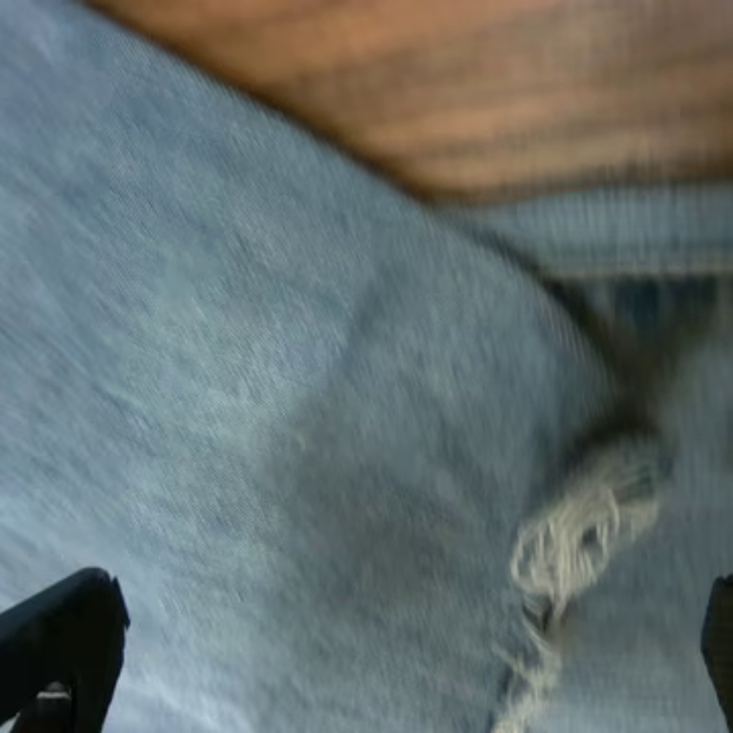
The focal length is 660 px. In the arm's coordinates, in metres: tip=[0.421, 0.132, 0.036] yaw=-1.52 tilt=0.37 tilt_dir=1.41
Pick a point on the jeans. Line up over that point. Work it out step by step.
Jeans: at (163, 363)
Spot straight below the gripper: (491, 468)
Error right in the image ~ -0.082 m
Error up in the image ~ 0.010 m
Image right, in the arm's axes = (cos(yaw), sin(yaw)) = (cos(-1.52), sin(-1.52)) = (0.051, -0.999)
Image up, in the arm's axes = (-sin(yaw), cos(yaw)) = (0.999, 0.051)
Move = error right * image right + error up * image up = -0.082 * (0.051, -0.999) + 0.010 * (0.999, 0.051) = (0.006, 0.082) m
New position = tip + move = (0.421, 0.132) + (0.006, 0.082) = (0.427, 0.214) m
Length of the move = sqrt(0.006**2 + 0.082**2) = 0.082 m
Lined up before the move (within 0.02 m)? 0.082 >= 0.02, so no
